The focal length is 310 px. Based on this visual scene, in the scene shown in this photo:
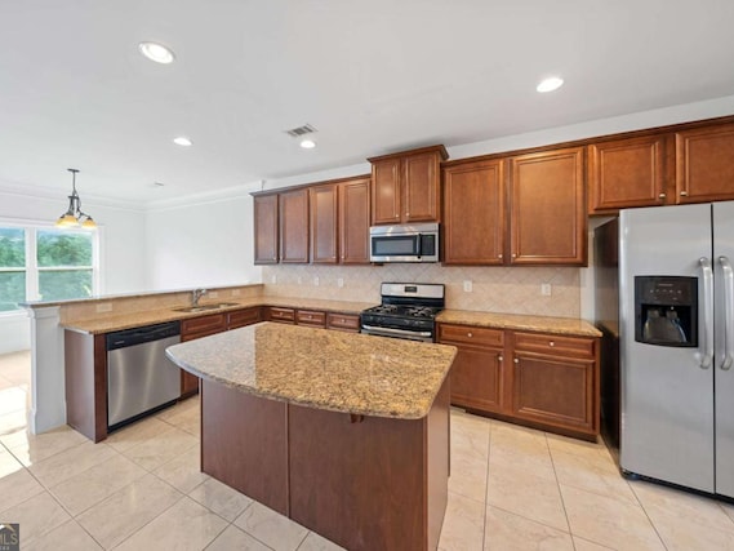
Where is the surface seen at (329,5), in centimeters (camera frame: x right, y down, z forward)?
(-19, -134, 153)

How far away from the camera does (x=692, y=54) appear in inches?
80.0

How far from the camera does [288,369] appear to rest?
57.3 inches

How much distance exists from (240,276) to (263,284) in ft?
1.80

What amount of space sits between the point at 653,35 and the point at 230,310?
4048 millimetres

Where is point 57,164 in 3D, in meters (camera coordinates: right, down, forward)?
(-3.91, -1.40, 3.69)

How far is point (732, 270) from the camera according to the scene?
1.94 m

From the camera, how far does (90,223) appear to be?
4038mm

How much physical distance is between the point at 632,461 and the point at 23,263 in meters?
7.96

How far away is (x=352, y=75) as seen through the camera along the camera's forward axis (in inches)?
82.9

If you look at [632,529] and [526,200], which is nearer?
[632,529]

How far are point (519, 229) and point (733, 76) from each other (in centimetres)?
161

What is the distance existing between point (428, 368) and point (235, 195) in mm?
4690

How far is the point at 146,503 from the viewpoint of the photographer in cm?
180

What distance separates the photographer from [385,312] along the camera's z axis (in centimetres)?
326

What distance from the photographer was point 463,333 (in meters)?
2.93

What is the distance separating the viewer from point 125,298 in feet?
10.1

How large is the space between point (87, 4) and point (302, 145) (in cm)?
199

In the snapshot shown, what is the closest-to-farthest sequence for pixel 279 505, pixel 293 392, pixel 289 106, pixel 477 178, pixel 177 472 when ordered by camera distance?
pixel 293 392 → pixel 279 505 → pixel 177 472 → pixel 289 106 → pixel 477 178

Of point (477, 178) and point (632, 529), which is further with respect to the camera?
point (477, 178)

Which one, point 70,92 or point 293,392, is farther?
point 70,92

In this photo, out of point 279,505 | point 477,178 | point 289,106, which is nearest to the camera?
point 279,505

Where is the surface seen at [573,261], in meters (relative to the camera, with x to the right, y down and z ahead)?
(1.75, -0.12, 2.77)
